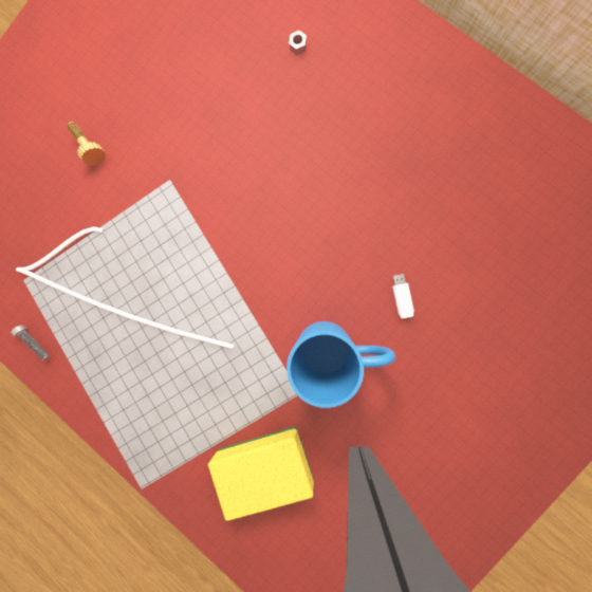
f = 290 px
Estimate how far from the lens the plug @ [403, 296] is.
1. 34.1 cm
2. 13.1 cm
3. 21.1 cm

1

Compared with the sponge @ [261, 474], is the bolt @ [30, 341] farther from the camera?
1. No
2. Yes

2

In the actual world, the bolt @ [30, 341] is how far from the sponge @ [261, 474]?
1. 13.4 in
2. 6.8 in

1

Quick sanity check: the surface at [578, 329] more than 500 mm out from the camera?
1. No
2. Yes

1

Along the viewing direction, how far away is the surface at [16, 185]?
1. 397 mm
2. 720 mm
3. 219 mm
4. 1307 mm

1

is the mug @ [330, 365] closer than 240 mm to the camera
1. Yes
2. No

2

